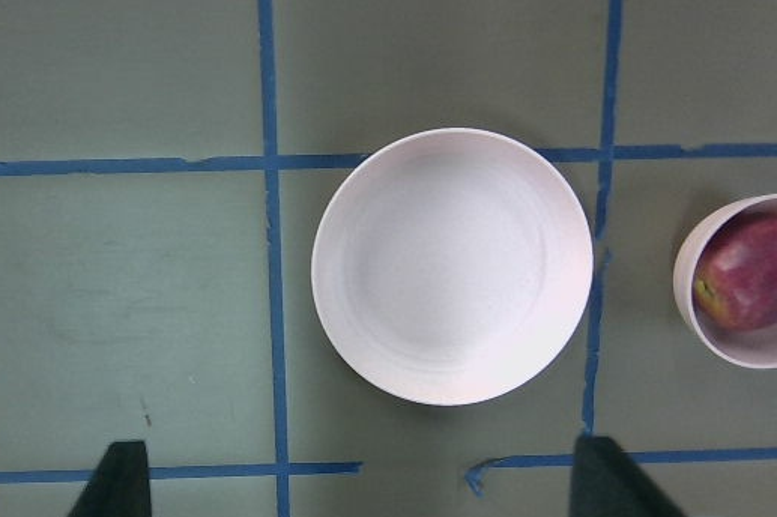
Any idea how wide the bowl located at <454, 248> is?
19.5 cm
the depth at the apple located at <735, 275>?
45.7 cm
